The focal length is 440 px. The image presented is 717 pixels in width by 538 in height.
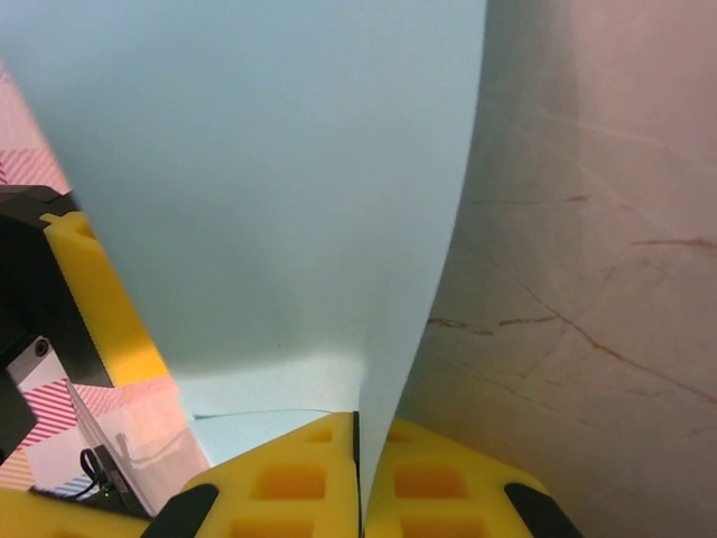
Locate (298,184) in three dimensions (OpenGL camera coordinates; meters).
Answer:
(-0.011, 0.018, -0.092)

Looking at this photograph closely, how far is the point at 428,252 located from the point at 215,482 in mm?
50

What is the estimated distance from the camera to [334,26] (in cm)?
7.4

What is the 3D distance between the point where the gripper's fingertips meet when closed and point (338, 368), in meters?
0.02

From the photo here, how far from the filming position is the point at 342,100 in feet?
0.26

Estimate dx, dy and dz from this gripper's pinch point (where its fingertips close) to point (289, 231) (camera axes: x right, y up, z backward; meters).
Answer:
(-0.016, 0.044, -0.005)

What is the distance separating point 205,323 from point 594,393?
0.10 metres

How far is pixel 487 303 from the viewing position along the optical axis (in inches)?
2.85

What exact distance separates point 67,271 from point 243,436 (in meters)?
0.07

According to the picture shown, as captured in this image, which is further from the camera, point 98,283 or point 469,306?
point 98,283

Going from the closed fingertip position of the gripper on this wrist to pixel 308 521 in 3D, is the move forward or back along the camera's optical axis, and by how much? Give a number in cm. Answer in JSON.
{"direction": "back", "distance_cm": 3.7}

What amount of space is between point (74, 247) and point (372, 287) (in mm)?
82

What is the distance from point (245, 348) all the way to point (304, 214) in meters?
0.04

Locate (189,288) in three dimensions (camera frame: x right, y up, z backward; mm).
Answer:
(-44, -5, -118)

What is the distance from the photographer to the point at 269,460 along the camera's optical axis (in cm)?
7.0

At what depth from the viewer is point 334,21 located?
0.07 m

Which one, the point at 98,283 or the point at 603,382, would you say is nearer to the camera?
the point at 603,382

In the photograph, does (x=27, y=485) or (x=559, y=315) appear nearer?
(x=559, y=315)

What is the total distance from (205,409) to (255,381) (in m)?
0.03

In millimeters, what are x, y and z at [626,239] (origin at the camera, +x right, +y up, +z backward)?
(34, 4, -55)

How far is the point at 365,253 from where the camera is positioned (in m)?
0.09

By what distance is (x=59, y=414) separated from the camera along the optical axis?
0.69 meters

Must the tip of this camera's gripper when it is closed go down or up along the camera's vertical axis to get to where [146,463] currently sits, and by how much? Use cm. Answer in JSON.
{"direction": "down", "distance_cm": 12.1}

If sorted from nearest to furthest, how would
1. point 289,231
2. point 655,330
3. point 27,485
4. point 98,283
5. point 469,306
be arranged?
point 655,330 < point 469,306 < point 289,231 < point 98,283 < point 27,485

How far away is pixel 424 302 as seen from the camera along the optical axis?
82 mm

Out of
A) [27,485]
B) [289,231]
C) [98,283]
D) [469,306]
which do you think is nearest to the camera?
[469,306]

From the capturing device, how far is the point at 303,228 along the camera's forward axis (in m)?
0.10
